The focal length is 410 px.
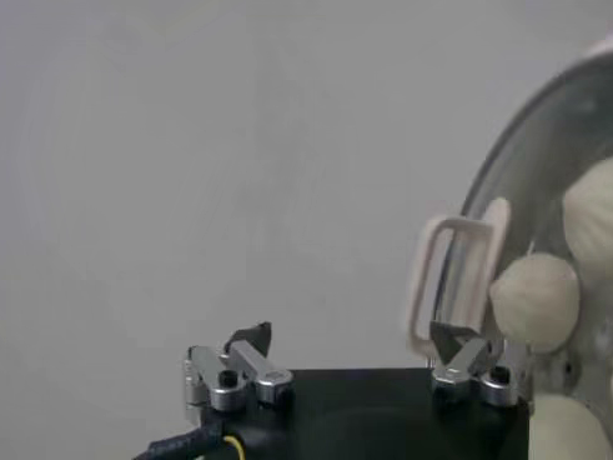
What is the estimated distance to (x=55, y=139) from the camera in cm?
57.0

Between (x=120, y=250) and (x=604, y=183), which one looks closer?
(x=604, y=183)

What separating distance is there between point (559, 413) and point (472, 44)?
49.3 cm

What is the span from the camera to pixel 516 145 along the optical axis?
30.9cm

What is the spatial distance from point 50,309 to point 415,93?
0.579 meters

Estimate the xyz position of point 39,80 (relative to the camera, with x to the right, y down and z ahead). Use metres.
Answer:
(-0.359, -0.200, 0.570)

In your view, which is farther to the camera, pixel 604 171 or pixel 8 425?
pixel 8 425

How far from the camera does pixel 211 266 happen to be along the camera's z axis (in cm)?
56.5

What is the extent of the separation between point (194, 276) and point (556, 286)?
0.436 meters

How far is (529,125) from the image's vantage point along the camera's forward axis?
290mm

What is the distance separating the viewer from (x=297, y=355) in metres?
0.566

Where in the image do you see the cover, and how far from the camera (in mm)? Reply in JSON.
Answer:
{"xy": [551, 169], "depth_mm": 293}

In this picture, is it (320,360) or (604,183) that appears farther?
(320,360)

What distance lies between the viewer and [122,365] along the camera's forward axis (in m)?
0.568

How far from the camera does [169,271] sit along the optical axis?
1.858 feet

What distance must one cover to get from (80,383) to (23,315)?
0.120 meters

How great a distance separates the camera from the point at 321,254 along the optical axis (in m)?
0.564

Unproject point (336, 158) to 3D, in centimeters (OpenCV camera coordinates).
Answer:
(4.2, -9.8, 56.2)
